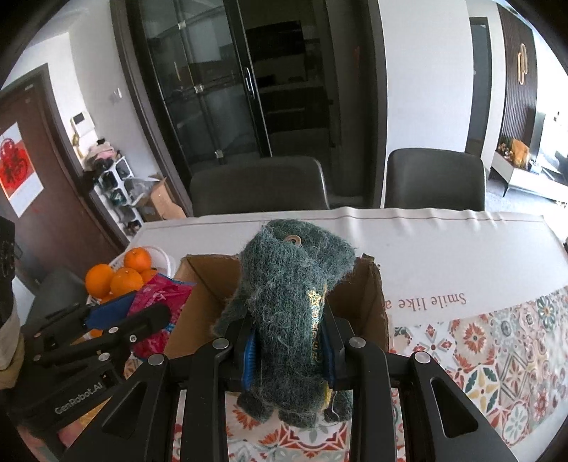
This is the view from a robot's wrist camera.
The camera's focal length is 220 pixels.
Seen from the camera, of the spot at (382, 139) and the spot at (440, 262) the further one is the spot at (382, 139).
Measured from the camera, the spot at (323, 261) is 11.3 cm away.
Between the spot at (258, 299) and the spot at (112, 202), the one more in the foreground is the spot at (258, 299).
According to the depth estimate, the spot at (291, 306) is 8.9 cm from the camera.
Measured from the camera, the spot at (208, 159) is 143.6 cm away.
